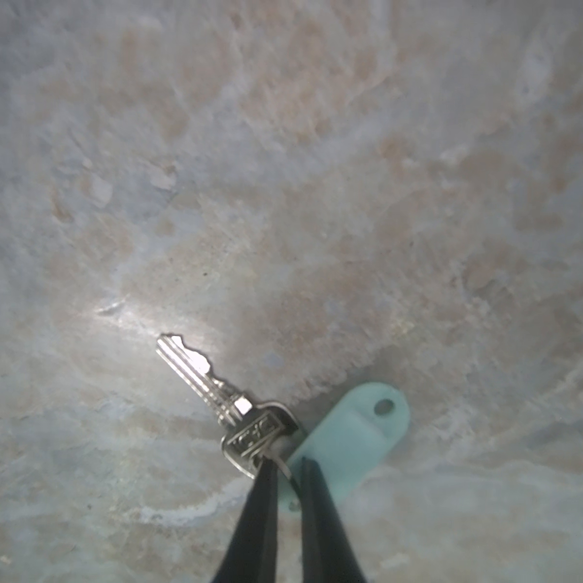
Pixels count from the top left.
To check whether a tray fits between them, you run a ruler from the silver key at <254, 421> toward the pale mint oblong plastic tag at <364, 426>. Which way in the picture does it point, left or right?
right
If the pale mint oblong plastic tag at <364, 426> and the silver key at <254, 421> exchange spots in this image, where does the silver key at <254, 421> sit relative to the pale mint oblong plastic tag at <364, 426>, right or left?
right
